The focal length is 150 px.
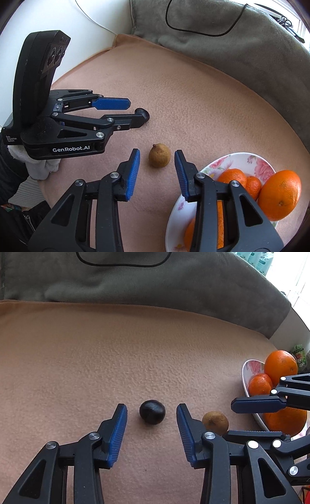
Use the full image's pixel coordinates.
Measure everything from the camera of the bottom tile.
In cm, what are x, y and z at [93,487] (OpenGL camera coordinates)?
(-2.5, -4.5, -4.5)

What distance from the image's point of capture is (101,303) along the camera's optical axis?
0.758ft

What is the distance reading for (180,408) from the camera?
4.55 inches

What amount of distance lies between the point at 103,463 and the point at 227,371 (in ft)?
0.74

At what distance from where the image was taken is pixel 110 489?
90 millimetres

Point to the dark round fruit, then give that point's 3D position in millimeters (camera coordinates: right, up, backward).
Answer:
(152, 411), at (-3, -30, -131)

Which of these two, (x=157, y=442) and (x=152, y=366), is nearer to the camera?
(x=157, y=442)

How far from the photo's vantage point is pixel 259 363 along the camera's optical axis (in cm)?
23.0

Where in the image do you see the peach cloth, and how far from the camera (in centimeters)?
(58, 366), 14.6 centimeters

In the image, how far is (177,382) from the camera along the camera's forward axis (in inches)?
7.17

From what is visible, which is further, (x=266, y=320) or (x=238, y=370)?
(x=266, y=320)

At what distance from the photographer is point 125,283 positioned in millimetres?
210

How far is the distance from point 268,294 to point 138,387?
0.44m

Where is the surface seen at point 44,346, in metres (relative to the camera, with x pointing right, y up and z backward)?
(-0.146, 0.039, -0.155)

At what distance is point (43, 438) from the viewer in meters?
0.10

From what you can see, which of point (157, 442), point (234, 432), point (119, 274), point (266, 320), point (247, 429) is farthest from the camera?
point (266, 320)

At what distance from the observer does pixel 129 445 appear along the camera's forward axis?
0.394 feet

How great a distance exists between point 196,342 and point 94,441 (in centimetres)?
23.0
